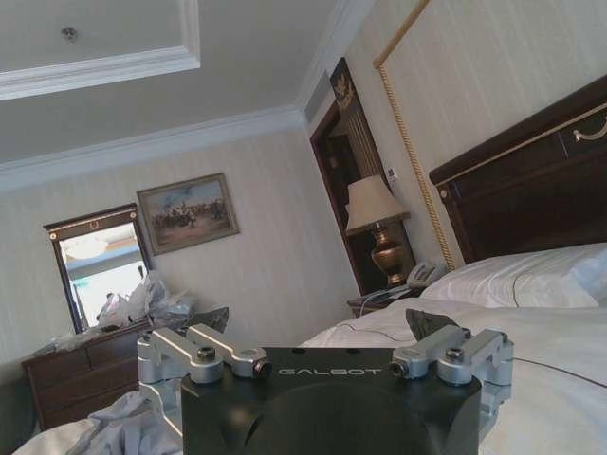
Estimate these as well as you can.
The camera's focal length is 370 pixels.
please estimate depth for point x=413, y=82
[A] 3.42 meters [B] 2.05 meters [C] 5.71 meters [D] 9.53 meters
[B]
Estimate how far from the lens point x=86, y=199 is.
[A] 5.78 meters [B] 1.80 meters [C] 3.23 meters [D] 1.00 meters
[C]
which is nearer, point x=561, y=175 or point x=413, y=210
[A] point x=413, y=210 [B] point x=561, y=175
[B]
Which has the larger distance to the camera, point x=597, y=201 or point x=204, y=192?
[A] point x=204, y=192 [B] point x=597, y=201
[A]
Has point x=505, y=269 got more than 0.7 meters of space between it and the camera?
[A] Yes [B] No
[A]
